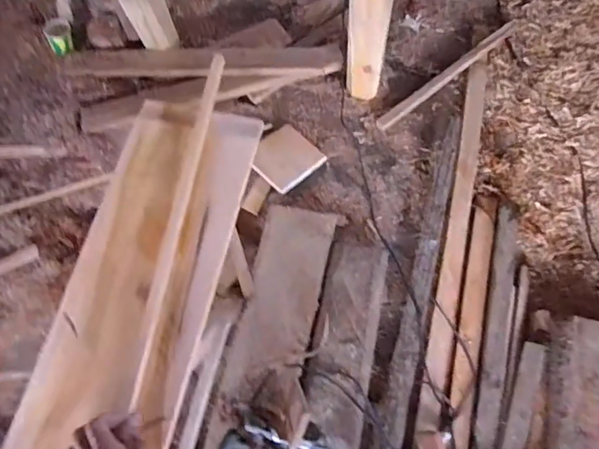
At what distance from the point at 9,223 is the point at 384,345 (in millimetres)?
1200

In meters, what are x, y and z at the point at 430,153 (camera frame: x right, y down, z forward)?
(0.432, -0.235, 1.601)

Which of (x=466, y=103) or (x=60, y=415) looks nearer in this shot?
(x=60, y=415)

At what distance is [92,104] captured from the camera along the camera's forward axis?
1671 mm

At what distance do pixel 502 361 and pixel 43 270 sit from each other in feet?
4.483

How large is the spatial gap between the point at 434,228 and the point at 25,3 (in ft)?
5.402

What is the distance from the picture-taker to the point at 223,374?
1.359 m

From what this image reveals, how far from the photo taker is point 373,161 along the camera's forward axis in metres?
1.604

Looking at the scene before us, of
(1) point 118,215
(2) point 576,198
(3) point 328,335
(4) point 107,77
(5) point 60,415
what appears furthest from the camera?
(4) point 107,77

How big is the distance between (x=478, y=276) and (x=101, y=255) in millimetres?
1100

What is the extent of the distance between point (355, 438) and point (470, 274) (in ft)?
1.865

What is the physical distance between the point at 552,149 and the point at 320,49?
0.854 meters

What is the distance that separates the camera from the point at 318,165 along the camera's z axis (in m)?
1.567

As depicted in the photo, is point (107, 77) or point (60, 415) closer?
point (60, 415)

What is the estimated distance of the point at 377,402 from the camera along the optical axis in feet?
4.344

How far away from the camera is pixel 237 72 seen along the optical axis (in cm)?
168.4

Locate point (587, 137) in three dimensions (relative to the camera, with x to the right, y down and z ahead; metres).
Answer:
(0.953, -0.287, 1.584)

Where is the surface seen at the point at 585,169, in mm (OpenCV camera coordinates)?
(926, -177, 1555)

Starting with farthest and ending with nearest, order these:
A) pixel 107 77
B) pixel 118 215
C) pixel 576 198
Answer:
pixel 107 77 > pixel 576 198 > pixel 118 215

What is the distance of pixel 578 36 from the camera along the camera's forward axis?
5.695ft

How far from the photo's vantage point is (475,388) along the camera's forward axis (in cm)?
132.7

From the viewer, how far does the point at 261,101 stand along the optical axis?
1.673 m

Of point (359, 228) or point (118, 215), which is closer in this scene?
point (118, 215)
